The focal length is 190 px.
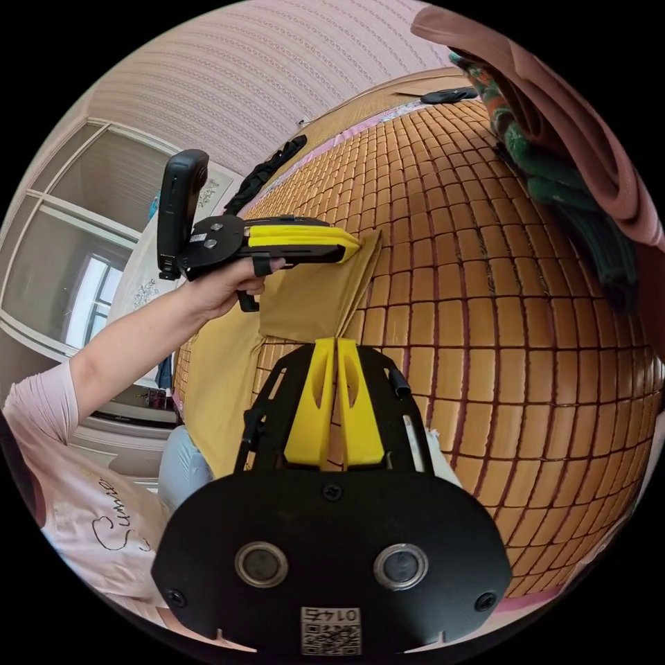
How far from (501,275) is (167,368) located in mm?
1120

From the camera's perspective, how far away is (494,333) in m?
0.109

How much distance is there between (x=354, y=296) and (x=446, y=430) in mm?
146

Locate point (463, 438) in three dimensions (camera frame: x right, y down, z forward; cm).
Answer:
(8.9, 6.6, 10.4)

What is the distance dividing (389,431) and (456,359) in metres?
0.091

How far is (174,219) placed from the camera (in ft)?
0.318

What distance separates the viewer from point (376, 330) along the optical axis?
171 mm

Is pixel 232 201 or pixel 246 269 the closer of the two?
pixel 246 269

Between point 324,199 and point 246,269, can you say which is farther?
point 324,199

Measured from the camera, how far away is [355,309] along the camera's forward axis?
0.629ft

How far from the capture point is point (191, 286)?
15.1cm

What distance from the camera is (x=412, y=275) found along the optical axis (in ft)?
0.535

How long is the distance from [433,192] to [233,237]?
0.711 feet

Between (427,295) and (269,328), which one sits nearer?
(427,295)

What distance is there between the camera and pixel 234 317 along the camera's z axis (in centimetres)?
39.3

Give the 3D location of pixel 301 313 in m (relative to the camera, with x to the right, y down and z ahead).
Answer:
(-0.039, -0.034, 0.242)

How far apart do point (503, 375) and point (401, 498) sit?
4.47 inches

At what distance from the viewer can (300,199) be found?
0.359 metres

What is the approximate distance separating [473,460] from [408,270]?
0.535 ft

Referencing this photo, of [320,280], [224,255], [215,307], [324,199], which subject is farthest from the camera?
[324,199]

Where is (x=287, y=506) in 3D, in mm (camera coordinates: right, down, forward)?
(-12, 44, 40)

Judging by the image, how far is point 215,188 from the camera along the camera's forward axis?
3.595 ft

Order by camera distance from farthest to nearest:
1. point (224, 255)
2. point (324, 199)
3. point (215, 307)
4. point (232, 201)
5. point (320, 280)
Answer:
point (232, 201), point (324, 199), point (320, 280), point (215, 307), point (224, 255)
